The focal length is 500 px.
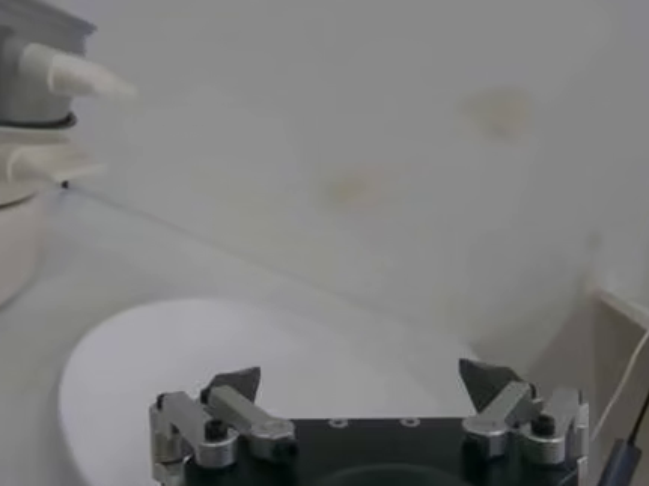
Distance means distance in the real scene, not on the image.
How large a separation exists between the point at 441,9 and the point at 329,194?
27.8cm

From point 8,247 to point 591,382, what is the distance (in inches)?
31.03

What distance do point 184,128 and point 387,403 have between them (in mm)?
445

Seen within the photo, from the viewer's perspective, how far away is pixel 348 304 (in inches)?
27.22

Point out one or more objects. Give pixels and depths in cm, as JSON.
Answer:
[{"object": "plate", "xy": [231, 349], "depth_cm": 44.0}]

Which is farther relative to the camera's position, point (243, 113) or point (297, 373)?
point (243, 113)

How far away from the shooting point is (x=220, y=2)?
643 millimetres

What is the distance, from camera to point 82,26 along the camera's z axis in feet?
1.147

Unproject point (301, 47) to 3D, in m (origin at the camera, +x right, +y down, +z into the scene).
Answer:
(-0.028, -0.252, 0.648)

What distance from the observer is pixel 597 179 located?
2.244ft

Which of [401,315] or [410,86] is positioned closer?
[410,86]

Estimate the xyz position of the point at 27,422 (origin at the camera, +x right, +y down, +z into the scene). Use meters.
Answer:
(-0.174, 0.105, 0.291)

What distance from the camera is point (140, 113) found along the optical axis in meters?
0.671

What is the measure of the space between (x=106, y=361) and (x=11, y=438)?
7.2cm

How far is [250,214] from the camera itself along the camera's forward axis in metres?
0.699

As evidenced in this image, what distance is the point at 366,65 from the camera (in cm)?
65.2

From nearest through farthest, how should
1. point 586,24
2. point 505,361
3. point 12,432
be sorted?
point 12,432 → point 586,24 → point 505,361

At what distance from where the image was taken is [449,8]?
0.635 m
